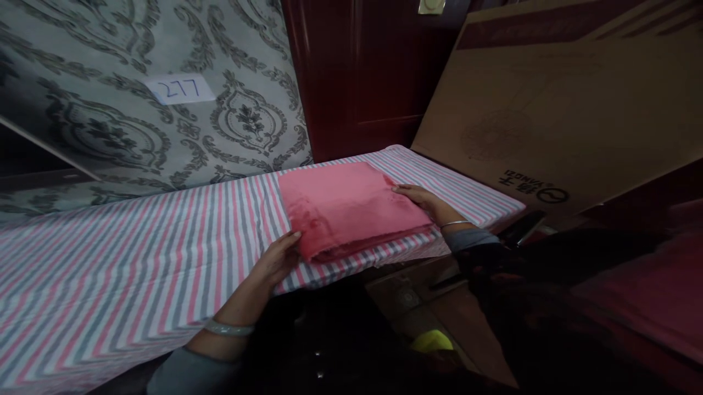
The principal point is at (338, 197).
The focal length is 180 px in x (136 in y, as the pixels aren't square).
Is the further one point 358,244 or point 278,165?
point 278,165

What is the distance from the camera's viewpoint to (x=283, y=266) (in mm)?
318

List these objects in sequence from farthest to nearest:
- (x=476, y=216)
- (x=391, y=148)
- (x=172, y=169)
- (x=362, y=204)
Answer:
(x=391, y=148) > (x=172, y=169) > (x=476, y=216) > (x=362, y=204)

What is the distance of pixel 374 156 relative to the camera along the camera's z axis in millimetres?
781

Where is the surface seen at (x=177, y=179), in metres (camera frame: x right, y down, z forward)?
(-0.579, -0.088, 0.634)

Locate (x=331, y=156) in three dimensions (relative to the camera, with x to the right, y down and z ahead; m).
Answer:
(-0.032, -0.233, 0.766)

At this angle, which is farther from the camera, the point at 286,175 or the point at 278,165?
the point at 278,165

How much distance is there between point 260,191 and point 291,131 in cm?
30.6

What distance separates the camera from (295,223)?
39.2 cm

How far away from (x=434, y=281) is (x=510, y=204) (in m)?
0.75

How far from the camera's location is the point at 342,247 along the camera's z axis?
327mm

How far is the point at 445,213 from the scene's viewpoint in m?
0.37

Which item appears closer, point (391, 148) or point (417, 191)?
point (417, 191)

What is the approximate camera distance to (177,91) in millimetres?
444

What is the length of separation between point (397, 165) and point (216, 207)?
0.67 meters

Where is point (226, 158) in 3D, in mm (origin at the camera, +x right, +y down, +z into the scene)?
(-399, -182, 630)

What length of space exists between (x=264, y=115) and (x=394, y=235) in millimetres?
601

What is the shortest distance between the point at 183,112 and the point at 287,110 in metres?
0.28

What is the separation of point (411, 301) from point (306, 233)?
3.135 ft

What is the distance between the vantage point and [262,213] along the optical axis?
502mm

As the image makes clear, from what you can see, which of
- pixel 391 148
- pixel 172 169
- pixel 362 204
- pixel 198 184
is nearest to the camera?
pixel 362 204

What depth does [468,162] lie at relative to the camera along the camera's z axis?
2.032 ft

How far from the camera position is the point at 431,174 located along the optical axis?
655 millimetres
